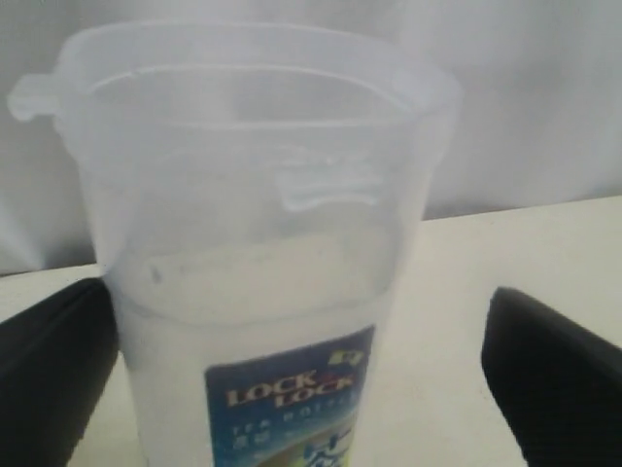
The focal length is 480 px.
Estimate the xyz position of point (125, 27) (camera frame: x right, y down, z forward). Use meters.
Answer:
(-0.092, -0.092, 0.241)

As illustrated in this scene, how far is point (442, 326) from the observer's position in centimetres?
27.7

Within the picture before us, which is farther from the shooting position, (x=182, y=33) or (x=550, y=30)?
(x=550, y=30)

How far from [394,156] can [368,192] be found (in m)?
0.03

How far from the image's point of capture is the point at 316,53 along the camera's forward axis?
0.29 m

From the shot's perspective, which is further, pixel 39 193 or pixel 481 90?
pixel 481 90

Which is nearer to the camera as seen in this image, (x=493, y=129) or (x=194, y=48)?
(x=194, y=48)

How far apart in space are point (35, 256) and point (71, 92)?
108 millimetres

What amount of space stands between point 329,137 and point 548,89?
17.7cm

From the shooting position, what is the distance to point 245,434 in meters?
0.11

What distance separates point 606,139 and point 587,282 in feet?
0.51

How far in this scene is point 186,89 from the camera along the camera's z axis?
0.27 m

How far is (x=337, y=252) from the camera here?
12.68 inches

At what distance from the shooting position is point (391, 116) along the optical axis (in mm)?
326

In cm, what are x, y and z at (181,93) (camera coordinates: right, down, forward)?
(-7.2, -6.6, 27.0)

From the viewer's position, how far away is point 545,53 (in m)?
0.34

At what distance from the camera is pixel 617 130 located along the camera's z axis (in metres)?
0.41
